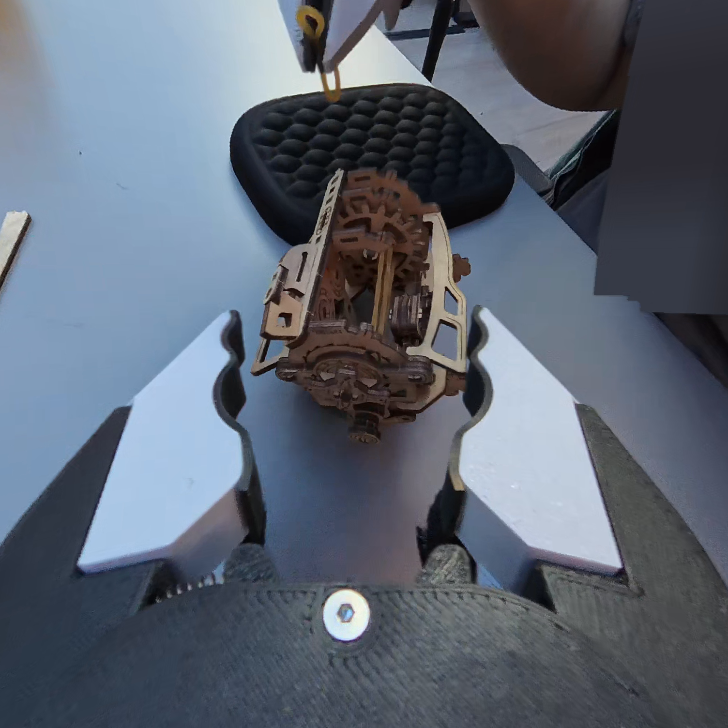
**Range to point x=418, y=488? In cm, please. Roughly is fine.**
17 cm

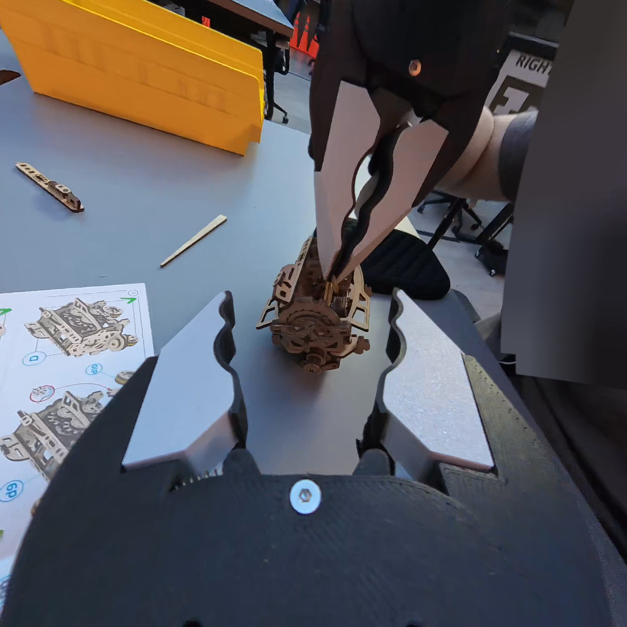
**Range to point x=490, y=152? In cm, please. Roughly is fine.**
30 cm

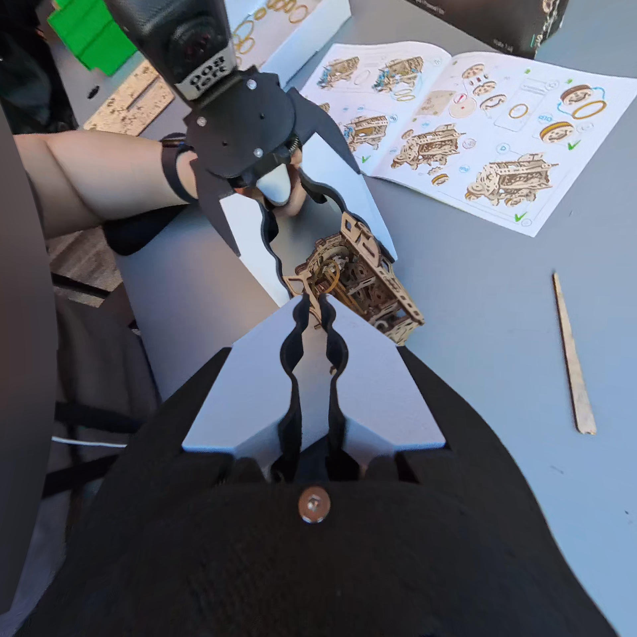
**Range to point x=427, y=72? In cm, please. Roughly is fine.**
26 cm

